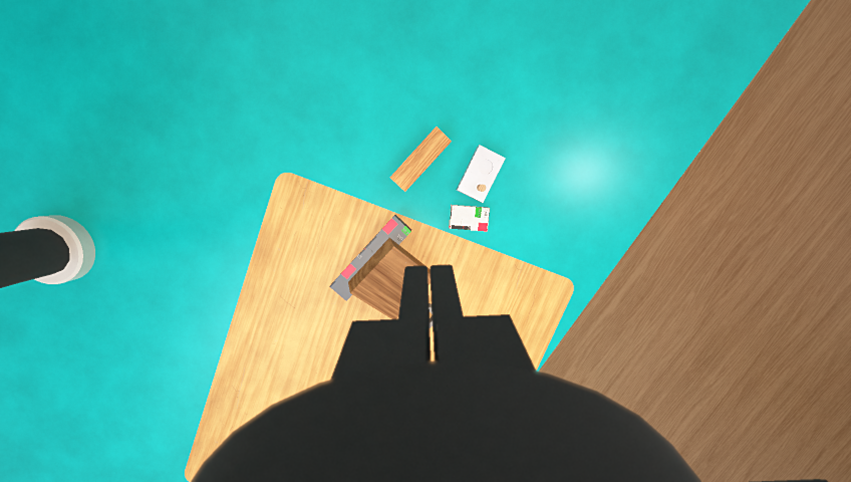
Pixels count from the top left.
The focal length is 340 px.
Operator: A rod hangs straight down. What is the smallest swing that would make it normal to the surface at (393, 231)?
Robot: 0 deg
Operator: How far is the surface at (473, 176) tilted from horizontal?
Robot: 1 deg
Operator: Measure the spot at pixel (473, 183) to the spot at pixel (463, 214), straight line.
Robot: 0.043 metres
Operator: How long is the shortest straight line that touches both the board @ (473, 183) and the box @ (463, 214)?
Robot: 0.006 metres
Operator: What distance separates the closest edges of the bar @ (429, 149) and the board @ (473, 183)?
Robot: 0.034 metres
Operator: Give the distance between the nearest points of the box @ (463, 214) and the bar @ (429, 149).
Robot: 0.057 metres
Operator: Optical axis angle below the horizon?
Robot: 80 deg
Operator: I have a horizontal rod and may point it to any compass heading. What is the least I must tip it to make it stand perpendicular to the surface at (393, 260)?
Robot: 68 deg
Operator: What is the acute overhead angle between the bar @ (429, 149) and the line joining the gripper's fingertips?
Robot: 44 deg
